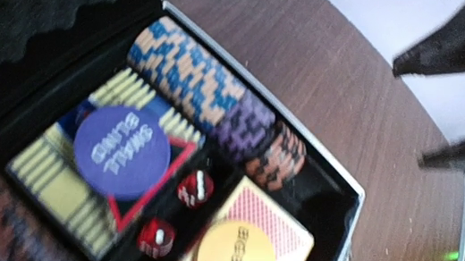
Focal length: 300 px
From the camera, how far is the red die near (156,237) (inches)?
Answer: About 5.8 in
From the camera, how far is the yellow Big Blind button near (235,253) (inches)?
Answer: About 5.9 in
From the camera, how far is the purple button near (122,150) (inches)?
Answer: About 5.4 in
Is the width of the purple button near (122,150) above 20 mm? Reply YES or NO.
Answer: YES
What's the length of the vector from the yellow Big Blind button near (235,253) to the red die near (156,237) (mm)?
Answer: About 42 mm
